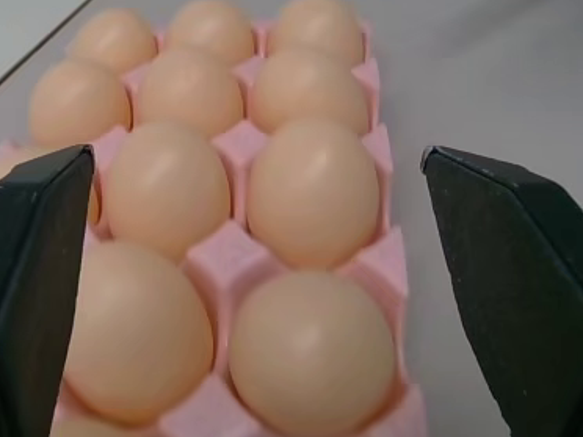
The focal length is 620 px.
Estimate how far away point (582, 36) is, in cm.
26.4
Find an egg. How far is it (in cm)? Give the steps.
Position in the image: (311, 345)
Endpoints: (229, 355), (395, 355)
Size in pixels = 395 − 229 = 166 px
Actual size ≈ 3.7 cm
Depth = focal length × actual size ÷ size in pixels = 620 × 3.7 ÷ 166 = 13.8 cm
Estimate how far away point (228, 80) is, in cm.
21.6
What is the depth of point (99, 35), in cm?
25.3
